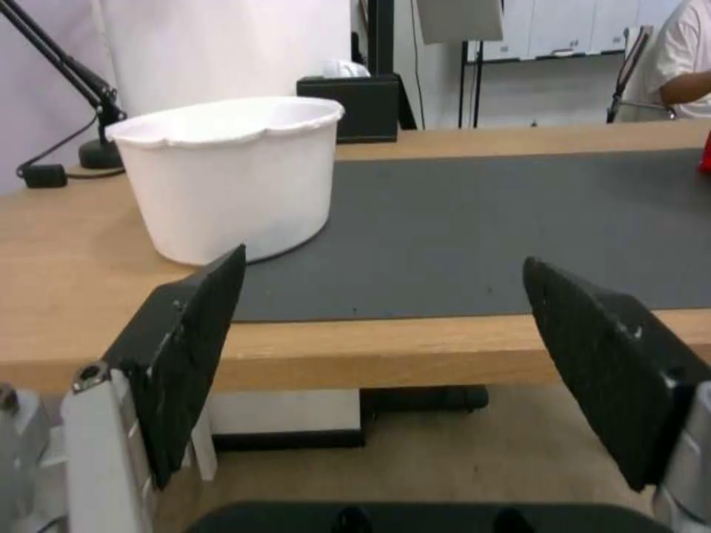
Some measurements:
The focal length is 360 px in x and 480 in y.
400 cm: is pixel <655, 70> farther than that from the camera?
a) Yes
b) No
b)
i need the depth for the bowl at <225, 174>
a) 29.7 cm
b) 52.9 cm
a)
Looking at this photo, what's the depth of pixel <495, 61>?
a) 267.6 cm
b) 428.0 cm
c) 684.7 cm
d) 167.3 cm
a)
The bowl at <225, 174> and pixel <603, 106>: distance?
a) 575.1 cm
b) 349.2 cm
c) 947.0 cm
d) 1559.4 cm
b)
